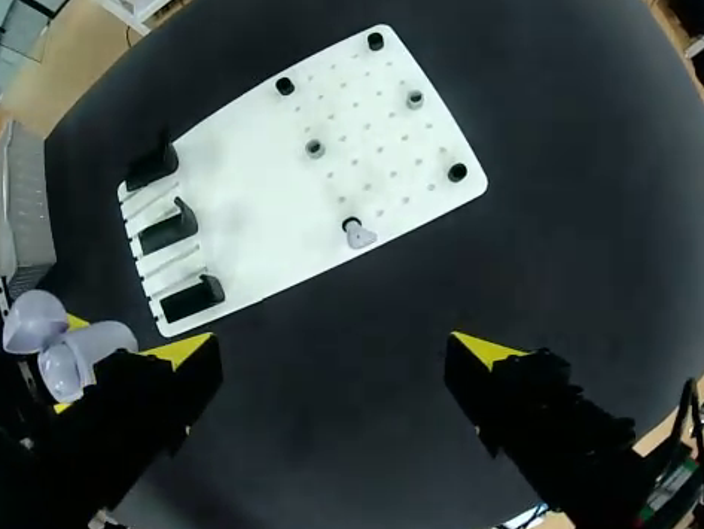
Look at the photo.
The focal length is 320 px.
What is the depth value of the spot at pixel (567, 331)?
approx. 20 cm
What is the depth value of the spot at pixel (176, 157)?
approx. 22 cm
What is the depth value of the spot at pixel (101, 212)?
approx. 26 cm
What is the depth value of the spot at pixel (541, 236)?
approx. 20 cm
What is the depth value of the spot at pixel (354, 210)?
approx. 21 cm
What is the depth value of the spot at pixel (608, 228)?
approx. 19 cm
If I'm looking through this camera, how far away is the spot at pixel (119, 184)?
approx. 25 cm
